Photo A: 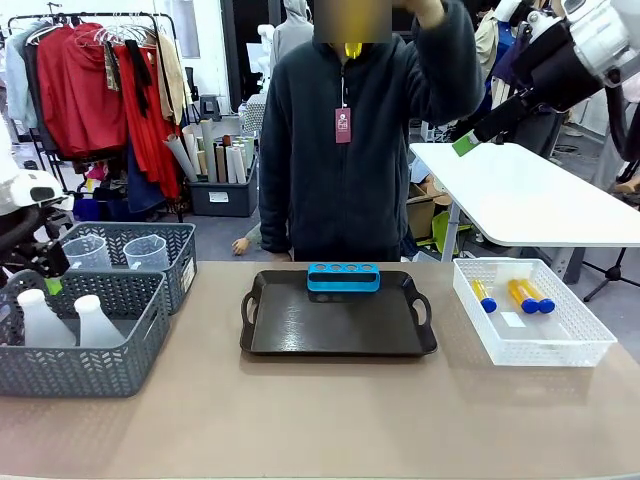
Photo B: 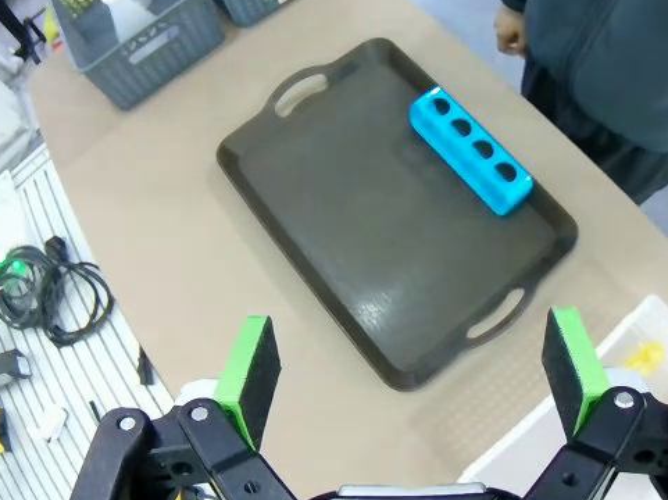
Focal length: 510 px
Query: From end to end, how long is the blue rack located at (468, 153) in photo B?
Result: Approximately 176 mm.
